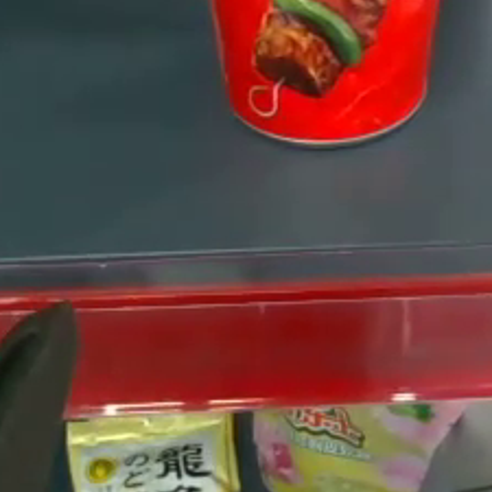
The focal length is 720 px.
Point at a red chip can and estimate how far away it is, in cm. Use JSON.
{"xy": [326, 20], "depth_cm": 19.8}
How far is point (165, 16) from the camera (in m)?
0.275
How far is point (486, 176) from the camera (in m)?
0.218
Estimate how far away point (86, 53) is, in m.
0.261
